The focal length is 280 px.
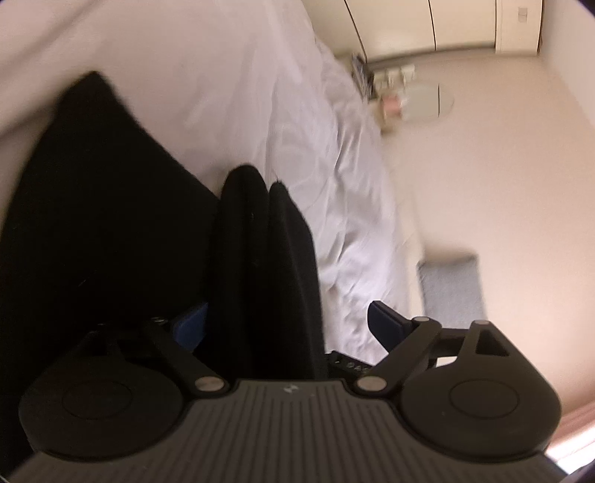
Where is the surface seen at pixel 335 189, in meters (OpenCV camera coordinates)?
(0.091, -0.113, 0.612)

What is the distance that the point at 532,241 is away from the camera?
1173 mm

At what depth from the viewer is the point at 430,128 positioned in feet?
5.36

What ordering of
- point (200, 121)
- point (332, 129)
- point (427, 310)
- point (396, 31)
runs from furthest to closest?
point (396, 31) → point (427, 310) → point (332, 129) → point (200, 121)

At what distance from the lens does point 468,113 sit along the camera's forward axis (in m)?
1.55

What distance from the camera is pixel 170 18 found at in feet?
0.53

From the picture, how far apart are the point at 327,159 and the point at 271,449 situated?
588mm

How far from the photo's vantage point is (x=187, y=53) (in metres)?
0.19

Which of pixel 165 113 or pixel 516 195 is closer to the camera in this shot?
pixel 165 113

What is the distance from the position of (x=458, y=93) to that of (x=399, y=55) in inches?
24.43

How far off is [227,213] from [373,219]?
604mm

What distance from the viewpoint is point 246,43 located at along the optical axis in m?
0.29

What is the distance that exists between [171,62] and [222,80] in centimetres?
7.6

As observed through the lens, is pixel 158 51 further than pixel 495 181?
No

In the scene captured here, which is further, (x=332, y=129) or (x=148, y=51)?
(x=332, y=129)

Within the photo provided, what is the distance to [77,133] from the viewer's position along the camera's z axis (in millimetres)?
98

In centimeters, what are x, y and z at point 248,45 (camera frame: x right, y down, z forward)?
(-6.1, -25.8, 29.9)

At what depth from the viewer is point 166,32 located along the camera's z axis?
6.34 inches

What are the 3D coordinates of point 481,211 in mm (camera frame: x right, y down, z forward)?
(1084, -167, 1355)

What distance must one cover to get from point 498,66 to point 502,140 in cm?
86.6

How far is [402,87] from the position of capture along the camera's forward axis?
1.79 m

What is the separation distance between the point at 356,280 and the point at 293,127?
1.281 ft

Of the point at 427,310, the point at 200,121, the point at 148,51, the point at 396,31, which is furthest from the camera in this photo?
the point at 396,31
